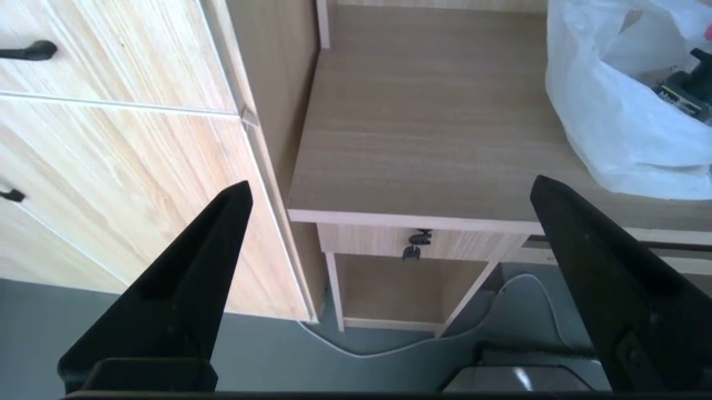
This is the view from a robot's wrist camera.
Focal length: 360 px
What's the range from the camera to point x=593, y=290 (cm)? Somewhere near 9.4 cm.
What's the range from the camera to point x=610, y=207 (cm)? Somewhere near 45.4 cm.
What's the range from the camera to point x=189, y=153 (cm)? Somewhere near 44.7 cm.
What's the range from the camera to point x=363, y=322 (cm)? Somewhere near 100.5 cm.
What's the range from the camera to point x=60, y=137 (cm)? Somewhere near 45.3 cm.
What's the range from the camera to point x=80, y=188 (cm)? Somewhere near 55.2 cm.
